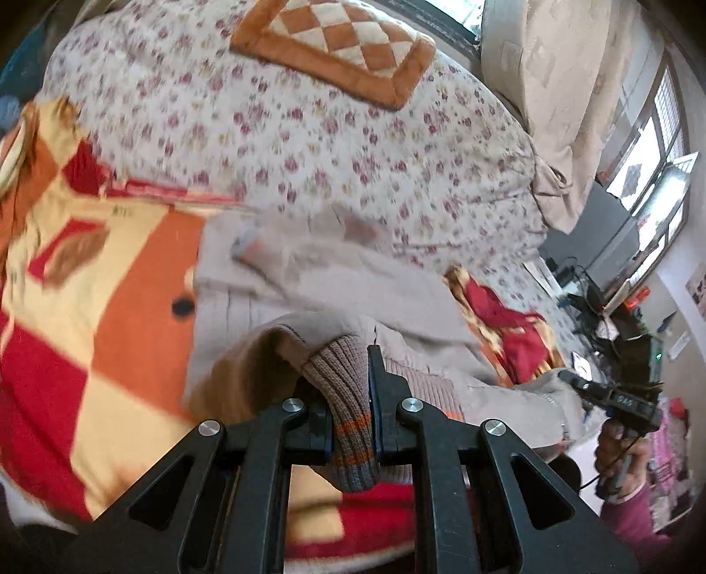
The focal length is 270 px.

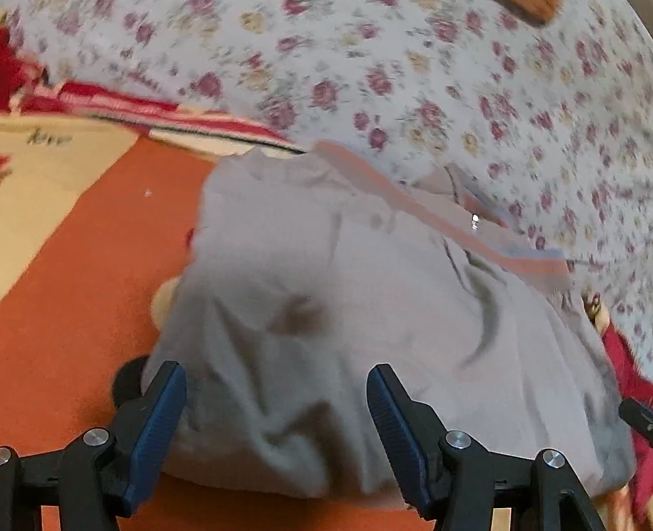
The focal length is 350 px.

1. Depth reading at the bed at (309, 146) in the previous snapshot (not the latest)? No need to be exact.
47cm
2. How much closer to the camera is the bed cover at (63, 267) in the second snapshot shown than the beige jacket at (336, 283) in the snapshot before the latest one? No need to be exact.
22cm
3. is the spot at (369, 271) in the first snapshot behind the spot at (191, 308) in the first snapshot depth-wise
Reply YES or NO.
YES
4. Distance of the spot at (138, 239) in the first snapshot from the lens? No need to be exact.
29cm
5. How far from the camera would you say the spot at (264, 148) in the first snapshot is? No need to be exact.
44cm
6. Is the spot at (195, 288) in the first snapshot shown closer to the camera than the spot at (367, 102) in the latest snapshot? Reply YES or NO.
YES
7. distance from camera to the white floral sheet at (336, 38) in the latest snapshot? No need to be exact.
30cm
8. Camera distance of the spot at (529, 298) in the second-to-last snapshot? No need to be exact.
63cm
